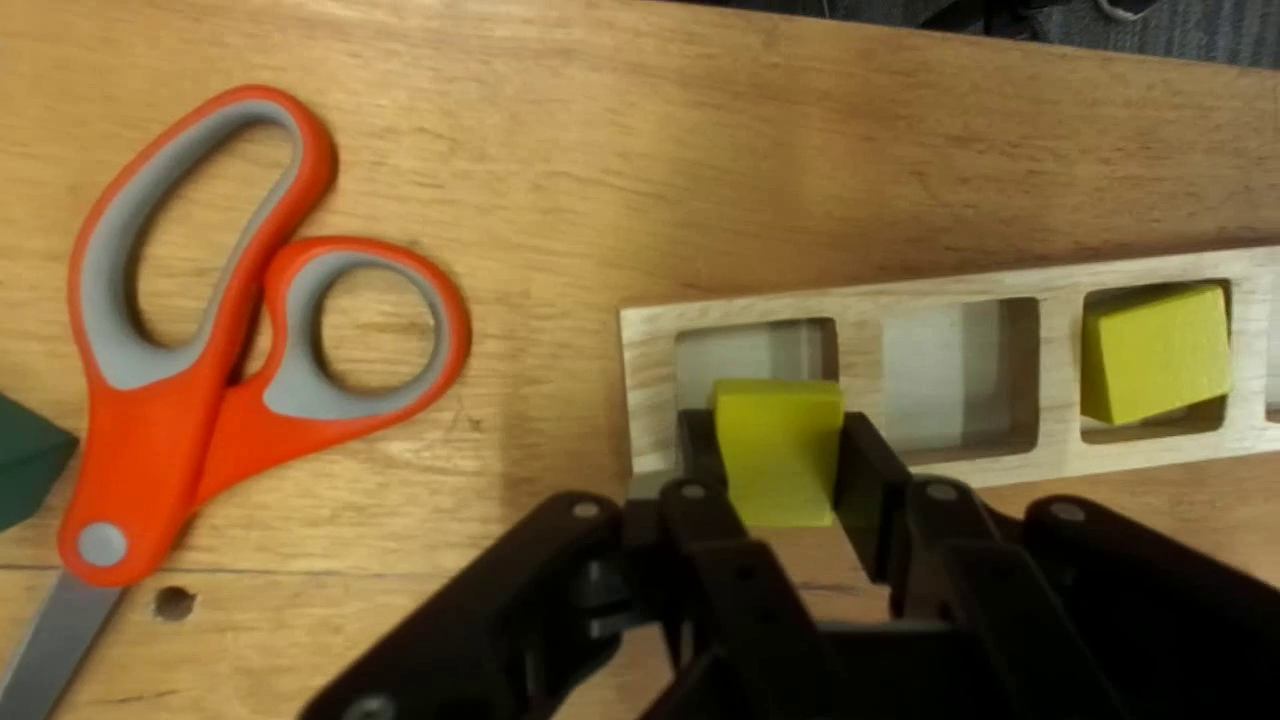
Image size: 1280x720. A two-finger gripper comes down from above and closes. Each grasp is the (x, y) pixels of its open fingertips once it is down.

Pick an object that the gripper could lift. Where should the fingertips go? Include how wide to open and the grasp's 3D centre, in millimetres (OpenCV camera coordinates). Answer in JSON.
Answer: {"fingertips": [[104, 136], [340, 478]], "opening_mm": 89, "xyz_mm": [-94, -11, 166]}

